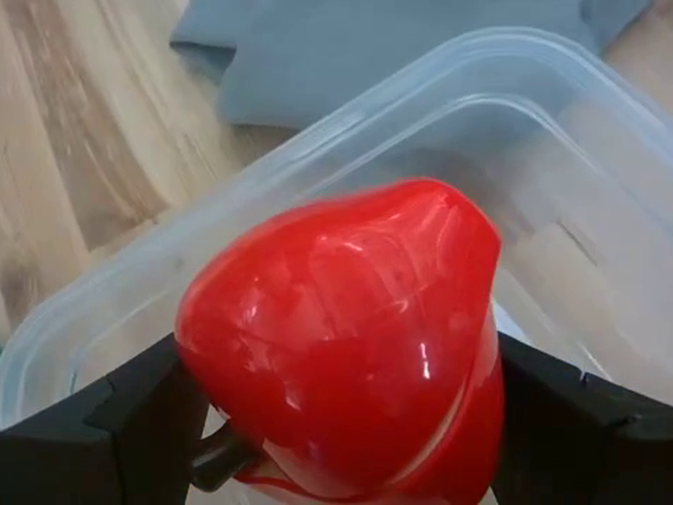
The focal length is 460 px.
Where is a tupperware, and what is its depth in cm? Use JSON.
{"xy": [509, 118], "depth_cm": 12.4}
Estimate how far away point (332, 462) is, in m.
0.07
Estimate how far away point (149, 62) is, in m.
0.23
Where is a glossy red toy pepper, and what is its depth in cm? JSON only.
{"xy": [337, 344], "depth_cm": 6.5}
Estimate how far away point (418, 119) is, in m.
0.12
